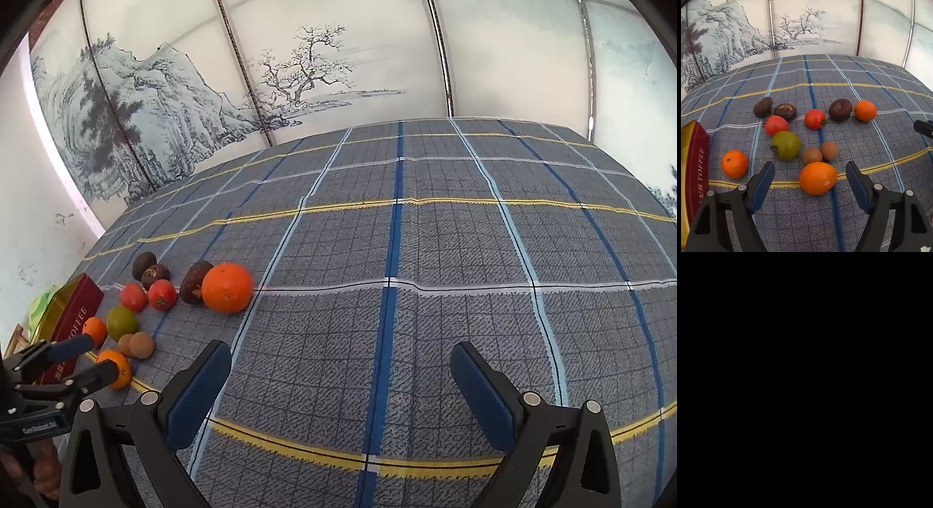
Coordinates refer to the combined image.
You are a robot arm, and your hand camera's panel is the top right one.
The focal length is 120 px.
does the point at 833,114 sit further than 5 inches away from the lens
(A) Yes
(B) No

(A)

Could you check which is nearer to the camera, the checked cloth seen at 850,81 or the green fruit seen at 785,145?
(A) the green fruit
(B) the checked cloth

(A)

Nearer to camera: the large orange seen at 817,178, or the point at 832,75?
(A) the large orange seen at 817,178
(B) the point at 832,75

(A)

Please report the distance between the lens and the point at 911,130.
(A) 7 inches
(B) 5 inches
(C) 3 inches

(A)

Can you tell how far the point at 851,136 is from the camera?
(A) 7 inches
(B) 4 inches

(A)

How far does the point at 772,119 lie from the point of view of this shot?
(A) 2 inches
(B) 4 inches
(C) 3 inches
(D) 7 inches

(D)

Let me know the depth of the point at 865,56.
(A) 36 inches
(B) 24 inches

(B)

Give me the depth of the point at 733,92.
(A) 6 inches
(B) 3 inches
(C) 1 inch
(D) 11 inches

(D)

